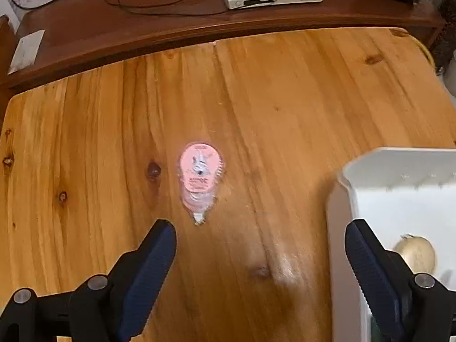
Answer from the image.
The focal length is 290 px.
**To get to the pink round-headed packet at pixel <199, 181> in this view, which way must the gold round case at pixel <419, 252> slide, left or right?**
Left

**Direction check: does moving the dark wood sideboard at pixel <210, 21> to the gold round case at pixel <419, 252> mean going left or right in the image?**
Right

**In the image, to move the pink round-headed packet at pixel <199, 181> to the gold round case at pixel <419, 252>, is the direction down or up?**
Down

